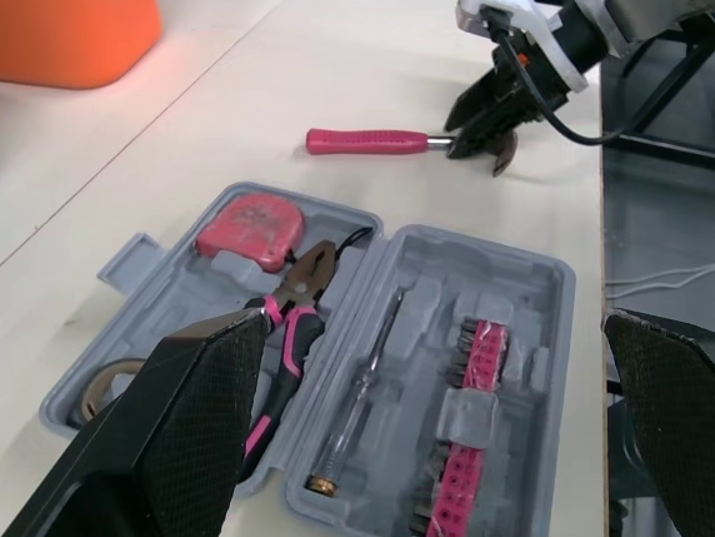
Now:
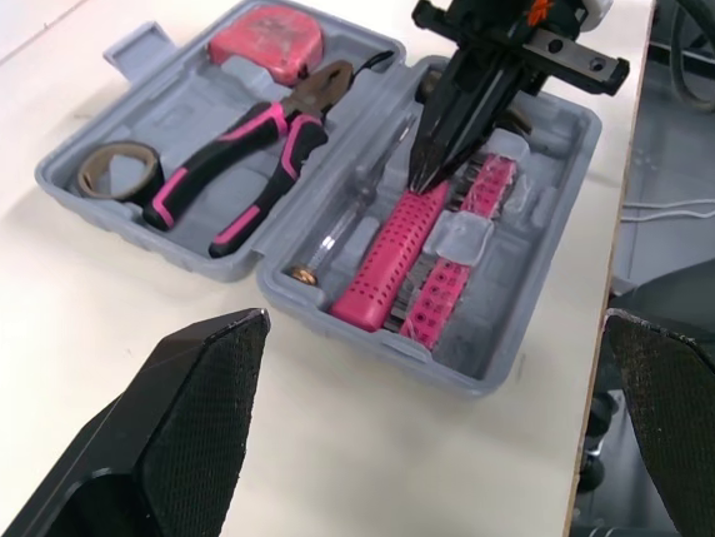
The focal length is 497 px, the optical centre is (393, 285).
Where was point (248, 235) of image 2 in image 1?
[263, 450]
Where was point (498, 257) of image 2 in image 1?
[505, 425]
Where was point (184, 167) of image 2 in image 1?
hidden
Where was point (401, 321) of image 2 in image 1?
[426, 519]
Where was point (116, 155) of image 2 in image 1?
[118, 374]
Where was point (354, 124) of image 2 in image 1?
[347, 308]
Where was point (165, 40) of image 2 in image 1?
[155, 247]
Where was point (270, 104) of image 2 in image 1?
[264, 299]
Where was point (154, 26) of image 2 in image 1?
[143, 237]
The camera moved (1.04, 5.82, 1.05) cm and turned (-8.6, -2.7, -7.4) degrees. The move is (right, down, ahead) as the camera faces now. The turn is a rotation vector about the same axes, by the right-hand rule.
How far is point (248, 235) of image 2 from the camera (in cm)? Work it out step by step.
Match in image 1: (263, 450)
Lens distortion: small
Corrected for the turn = (263, 450) rotated by (8.6, 2.7, 7.4) degrees = (277, 354)
Shift in y = 354 - 235 = 119 px
Pixels from centre = 354 - 285 = 69 px
Depth = (focal length × move down - pixels from centre × move ahead) / shift = (497 × 5.82 - 69 × 1.05) / 119 = (2892.54 - 72.45) / 119 = 2820.09 / 119 = 23.7 cm
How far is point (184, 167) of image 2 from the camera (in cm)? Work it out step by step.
Match in image 1: hidden, so can't triangulate
Depth by eye ≈ 25.3 cm
